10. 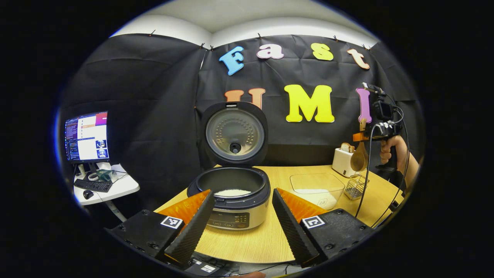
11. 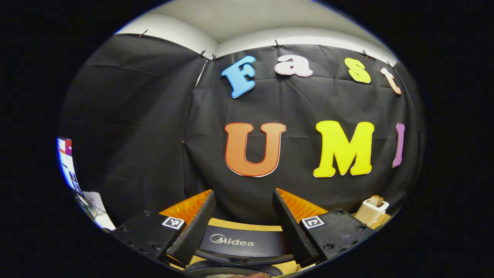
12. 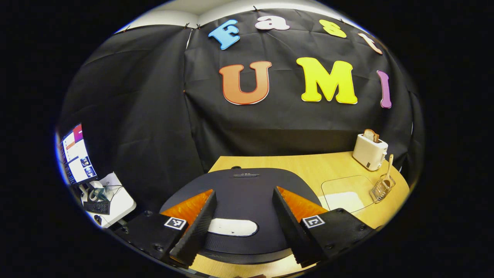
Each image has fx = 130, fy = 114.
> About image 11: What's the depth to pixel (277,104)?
574 millimeters
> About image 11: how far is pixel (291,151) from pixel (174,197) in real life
718 millimeters
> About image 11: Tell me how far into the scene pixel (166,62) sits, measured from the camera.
526 millimeters
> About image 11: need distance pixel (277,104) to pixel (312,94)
192 millimeters
